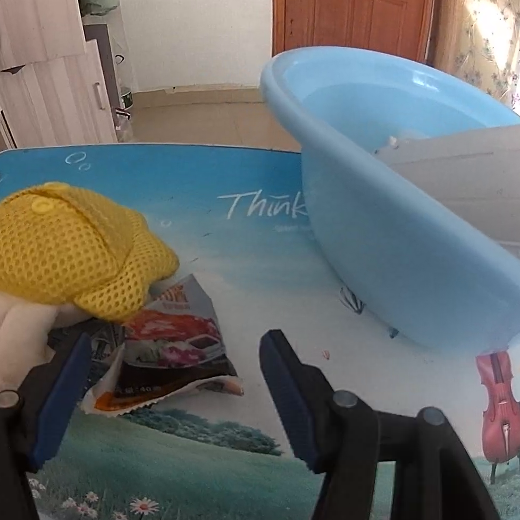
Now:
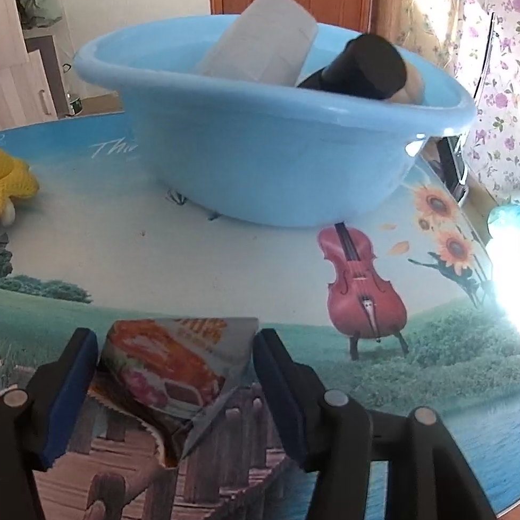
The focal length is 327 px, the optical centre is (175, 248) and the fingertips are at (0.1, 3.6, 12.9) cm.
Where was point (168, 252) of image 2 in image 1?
[358, 384]
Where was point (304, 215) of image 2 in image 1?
[472, 347]
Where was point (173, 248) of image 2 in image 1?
[361, 377]
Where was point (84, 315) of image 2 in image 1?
[275, 471]
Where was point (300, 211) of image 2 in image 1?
[470, 345]
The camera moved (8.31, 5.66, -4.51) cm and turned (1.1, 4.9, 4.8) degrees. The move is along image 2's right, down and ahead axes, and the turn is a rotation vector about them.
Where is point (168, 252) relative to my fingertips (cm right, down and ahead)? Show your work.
In image 1: (358, 384)
Lens distortion: too large to triangulate
Estimated depth ≈ 17.6 cm
Right of the camera = (x - centre x) * depth / focal length = (168 - 175) * 17.6 / 327 = -0.4 cm
Down from the camera = (y - centre y) * depth / focal length = (252 - 248) * 17.6 / 327 = 0.2 cm
From the fingertips = (right, down, depth) - fingertips = (-0.4, 0.2, 17.6) - (0.1, 3.6, 12.9) = (-0.5, -3.4, 4.7) cm
Between the fingers? no
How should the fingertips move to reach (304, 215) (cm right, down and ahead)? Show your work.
In image 1: (472, 347)
Lens distortion: too large to triangulate
Estimated depth ≈ 15.8 cm
Right of the camera ≈ 6.7 cm
Down from the camera ≈ -1.7 cm
From the fingertips = (right, down, depth) - fingertips = (6.7, -1.7, 15.8) - (0.1, 3.6, 12.9) = (6.6, -5.3, 2.9) cm
Between the fingers? no
